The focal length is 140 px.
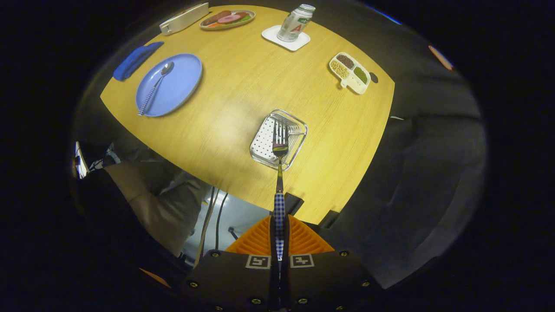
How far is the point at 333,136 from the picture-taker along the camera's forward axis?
0.364m

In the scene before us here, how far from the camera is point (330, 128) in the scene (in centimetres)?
35.8

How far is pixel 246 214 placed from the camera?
1.175 metres

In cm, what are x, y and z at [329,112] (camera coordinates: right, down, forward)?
(13.2, -15.3, 35.0)

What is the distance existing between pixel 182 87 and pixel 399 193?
0.849 metres

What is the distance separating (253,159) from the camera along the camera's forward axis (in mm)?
325

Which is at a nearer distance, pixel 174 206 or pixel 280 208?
pixel 280 208

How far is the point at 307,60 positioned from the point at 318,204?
491 millimetres

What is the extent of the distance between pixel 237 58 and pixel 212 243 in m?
1.679

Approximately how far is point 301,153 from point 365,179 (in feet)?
1.000

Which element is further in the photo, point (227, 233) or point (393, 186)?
point (227, 233)

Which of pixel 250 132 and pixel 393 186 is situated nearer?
pixel 250 132

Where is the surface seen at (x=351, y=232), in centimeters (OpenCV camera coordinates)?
(28.7, 33.4, 46.0)

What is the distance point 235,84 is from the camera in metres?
0.280

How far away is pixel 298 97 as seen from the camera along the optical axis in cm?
32.3

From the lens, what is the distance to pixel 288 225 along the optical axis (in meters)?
0.115

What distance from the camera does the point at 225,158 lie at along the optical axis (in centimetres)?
30.9

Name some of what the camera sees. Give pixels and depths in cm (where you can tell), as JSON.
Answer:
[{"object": "wire cutlery holder", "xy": [299, 130]}, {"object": "fork", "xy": [279, 173]}, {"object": "blue plate", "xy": [182, 82], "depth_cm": 23.5}, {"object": "spoon", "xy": [155, 86]}, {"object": "desk", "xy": [234, 95], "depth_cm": 28.6}]
